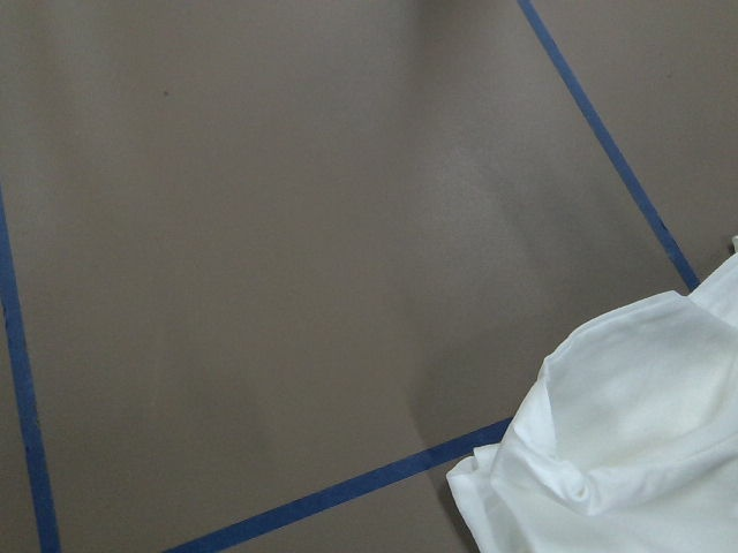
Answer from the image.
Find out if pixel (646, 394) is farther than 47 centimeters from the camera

No

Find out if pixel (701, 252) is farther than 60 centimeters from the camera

No

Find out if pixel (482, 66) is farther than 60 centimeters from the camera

No

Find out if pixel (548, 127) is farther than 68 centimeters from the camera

No

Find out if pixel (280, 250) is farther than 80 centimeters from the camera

No

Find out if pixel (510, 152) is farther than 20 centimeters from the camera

Yes

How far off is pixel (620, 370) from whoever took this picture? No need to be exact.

31 centimeters

